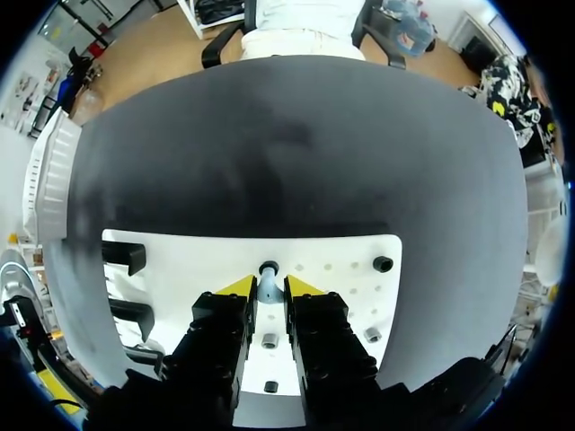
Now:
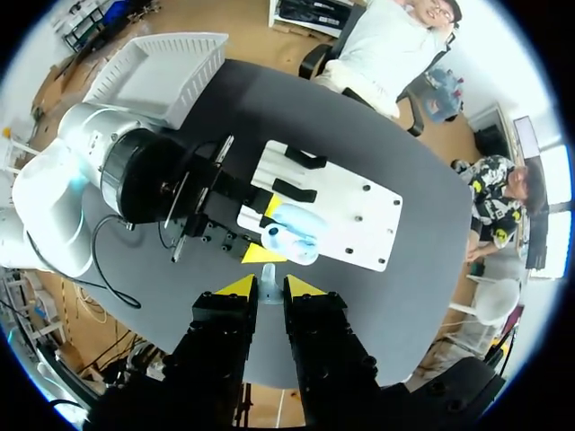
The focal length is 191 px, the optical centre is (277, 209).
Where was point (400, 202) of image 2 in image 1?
[395, 253]
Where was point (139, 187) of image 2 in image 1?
moved
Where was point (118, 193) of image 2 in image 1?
moved
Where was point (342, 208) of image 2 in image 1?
hidden
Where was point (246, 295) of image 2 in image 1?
on the gripper
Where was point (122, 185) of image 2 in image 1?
moved
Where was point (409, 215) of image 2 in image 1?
[428, 262]
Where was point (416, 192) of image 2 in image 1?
[436, 192]
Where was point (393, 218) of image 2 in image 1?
[382, 298]
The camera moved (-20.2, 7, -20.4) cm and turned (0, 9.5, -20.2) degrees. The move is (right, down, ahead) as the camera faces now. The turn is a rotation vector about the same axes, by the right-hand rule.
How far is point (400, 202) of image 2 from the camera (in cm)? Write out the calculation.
In image 1: (395, 253)
Lens distortion: too large to triangulate
Depth ~ 33.1 cm
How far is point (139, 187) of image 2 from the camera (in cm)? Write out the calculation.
In image 1: it moved, so can't triangulate
Depth ~ 9.9 cm
